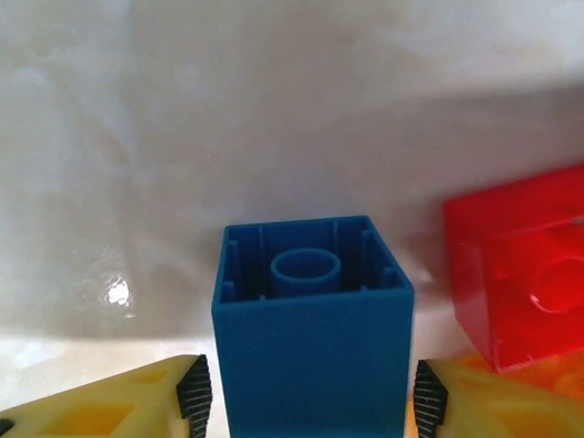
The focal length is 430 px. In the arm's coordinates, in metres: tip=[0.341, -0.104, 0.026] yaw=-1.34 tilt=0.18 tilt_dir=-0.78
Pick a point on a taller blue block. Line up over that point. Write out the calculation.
Taller blue block: at (312, 304)
Where the gripper would land: (313, 378)
Error right in the picture ≈ -0.002 m
Error up in the picture ≈ 0.027 m
Picture right, in the arm's axes = (cos(yaw), sin(yaw)) = (cos(-1.34), sin(-1.34)) = (0.229, -0.973)
Picture up, in the arm's axes = (-sin(yaw), cos(yaw)) = (0.973, 0.229)
Move = error right × picture right + error up × picture up = -0.002 × (0.229, -0.973) + 0.027 × (0.973, 0.229) = (0.026, 0.008) m
Goal = tip + move = (0.341, -0.104) + (0.026, 0.008) = (0.367, -0.096) m
Distance to move = √(0.026² + 0.008²) = 0.027 m
Already lined up (within 0.02 m)? 0.027 ≥ 0.02, so no
